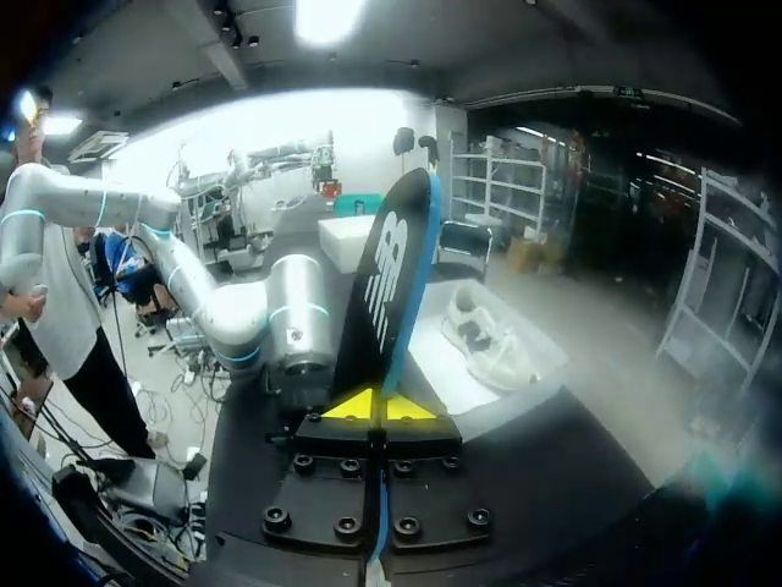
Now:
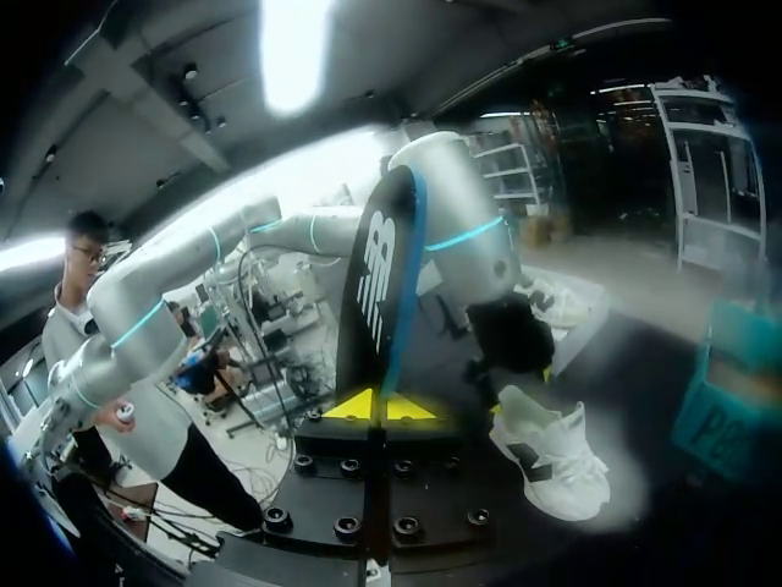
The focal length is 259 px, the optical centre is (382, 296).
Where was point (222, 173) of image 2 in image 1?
[238, 90]
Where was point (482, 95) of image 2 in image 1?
[525, 106]
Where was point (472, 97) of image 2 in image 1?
[515, 104]
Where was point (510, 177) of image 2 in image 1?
[520, 193]
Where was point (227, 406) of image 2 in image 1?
[158, 324]
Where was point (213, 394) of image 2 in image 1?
[147, 307]
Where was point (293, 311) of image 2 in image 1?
[256, 248]
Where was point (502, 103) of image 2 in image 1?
[543, 121]
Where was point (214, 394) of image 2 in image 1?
[148, 308]
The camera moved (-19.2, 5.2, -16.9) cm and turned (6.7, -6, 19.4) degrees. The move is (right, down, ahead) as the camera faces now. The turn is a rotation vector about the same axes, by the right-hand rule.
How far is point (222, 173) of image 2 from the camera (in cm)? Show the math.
In image 1: (238, 90)
Lens distortion: too large to triangulate
Depth by eye ~ 372.9 cm
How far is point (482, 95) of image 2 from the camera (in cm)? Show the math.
In image 1: (525, 106)
Lens distortion: too large to triangulate
Depth by eye ~ 338.9 cm
